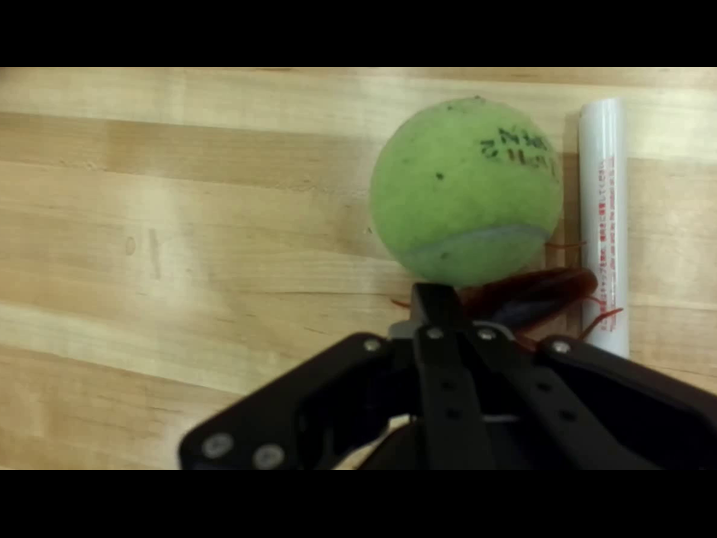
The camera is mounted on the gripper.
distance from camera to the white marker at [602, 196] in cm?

approx. 16.1 centimetres

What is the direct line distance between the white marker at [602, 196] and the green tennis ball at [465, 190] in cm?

approx. 6.9 centimetres

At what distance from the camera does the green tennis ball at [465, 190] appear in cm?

approx. 12.5 centimetres

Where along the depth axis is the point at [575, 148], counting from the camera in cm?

approx. 17.5 centimetres

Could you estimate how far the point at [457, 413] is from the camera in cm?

approx. 8.6 centimetres

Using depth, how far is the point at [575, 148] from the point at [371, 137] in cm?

approx. 8.3 centimetres

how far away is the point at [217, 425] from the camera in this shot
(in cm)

approx. 8.8 centimetres

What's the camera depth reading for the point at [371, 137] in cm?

approx. 19.4 centimetres

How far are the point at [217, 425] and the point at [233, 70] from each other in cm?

approx. 17.2 centimetres

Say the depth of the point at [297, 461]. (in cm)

approx. 8.5 centimetres

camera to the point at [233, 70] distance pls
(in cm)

approx. 20.4 centimetres

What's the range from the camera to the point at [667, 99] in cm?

approx. 16.7 centimetres

